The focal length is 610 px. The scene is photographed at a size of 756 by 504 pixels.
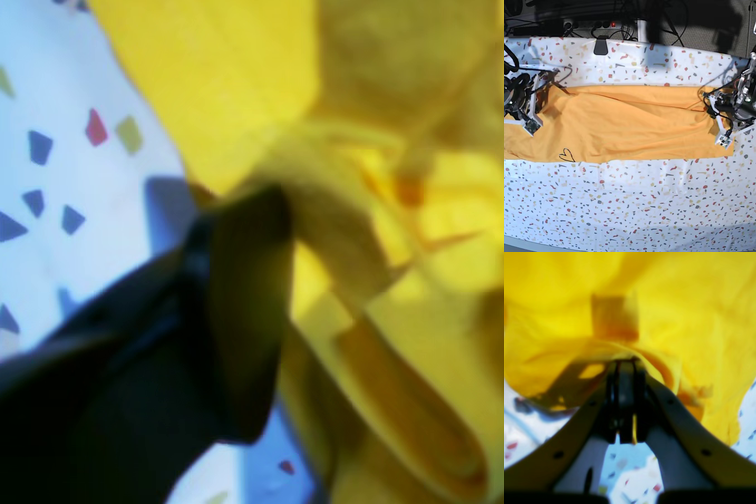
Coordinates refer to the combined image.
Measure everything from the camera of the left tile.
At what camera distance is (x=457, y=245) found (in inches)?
4.10

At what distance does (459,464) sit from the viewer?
4.12 inches

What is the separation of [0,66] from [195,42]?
6.2cm

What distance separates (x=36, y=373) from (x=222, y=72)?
0.238ft

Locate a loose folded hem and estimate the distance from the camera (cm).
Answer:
(425, 401), 10.8 cm

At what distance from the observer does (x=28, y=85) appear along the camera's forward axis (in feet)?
0.54

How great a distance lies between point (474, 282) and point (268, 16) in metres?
0.07

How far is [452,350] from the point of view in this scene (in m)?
0.10

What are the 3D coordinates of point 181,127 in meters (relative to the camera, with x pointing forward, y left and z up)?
(0.129, 0.012, 0.024)

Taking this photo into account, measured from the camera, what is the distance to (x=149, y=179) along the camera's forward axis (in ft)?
0.50

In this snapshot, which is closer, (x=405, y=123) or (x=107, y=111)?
(x=405, y=123)

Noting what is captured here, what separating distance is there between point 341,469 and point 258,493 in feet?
0.12

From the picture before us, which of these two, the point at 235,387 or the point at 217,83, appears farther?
the point at 217,83

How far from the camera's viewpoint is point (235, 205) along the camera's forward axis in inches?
3.83

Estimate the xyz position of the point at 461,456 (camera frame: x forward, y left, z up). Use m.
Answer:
(0.105, -0.038, -0.038)

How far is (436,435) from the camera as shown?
0.11 metres

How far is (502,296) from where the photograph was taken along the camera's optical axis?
0.334ft

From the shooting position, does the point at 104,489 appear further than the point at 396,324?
No
